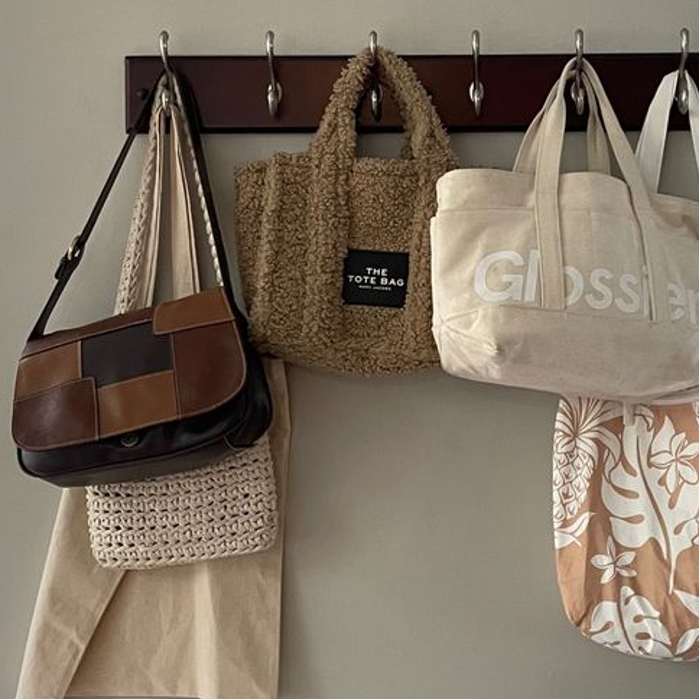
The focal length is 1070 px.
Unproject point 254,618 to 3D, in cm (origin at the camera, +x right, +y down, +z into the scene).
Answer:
(-11, 31, 123)

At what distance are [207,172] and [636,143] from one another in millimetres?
500

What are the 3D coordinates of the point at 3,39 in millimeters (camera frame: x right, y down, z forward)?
(-402, -361, 1266)

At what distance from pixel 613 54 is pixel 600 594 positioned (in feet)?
2.03

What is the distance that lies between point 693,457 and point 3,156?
0.86 meters

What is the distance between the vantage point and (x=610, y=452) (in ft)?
3.87

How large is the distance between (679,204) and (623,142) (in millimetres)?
95

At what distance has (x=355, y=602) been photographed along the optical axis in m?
1.25

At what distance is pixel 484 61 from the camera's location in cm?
122

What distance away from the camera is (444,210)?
110 centimetres

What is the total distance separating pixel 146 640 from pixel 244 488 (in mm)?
228

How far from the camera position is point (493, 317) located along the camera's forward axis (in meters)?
1.04

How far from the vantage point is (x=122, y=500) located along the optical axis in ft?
3.82

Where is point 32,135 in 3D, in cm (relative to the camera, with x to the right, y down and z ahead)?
(-37, -25, 127)

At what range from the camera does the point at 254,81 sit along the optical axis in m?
1.23

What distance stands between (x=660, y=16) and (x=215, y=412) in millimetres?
696

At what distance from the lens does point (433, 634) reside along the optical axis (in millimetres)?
1254

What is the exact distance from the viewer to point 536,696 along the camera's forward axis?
1.25 metres
